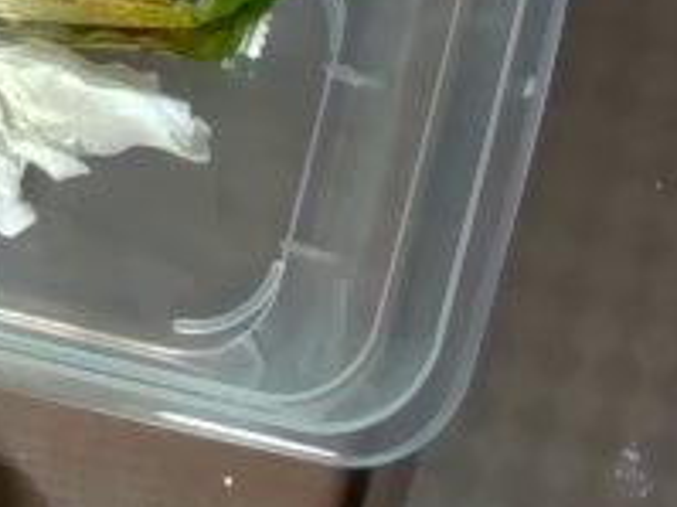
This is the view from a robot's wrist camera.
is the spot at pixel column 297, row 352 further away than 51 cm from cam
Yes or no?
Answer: no
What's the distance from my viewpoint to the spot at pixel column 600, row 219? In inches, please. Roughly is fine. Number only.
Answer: 12
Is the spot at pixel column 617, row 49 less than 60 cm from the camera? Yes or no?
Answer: yes
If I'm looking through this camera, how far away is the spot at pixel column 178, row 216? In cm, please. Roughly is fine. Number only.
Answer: 28
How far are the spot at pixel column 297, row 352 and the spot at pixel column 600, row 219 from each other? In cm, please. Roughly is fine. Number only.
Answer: 9
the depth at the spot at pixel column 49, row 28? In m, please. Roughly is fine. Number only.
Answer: 0.24
